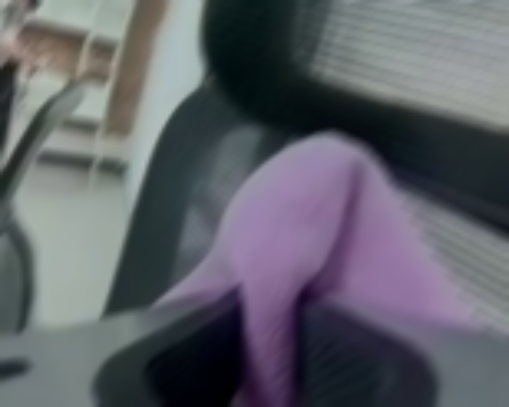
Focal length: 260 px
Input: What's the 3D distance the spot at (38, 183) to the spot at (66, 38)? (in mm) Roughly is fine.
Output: 1266
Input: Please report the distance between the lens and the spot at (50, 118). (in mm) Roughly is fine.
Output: 251
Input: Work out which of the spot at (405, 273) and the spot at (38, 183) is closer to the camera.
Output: spot at (405, 273)
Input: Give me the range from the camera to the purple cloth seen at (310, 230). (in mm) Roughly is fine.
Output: 103
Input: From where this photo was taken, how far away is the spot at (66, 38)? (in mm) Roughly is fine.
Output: 1673
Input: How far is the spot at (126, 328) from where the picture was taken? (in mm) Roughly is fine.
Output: 72
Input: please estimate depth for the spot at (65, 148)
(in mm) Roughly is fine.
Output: 2157
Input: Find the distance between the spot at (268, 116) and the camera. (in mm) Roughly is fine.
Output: 143
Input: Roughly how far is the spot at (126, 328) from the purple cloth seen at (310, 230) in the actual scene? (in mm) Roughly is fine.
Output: 74
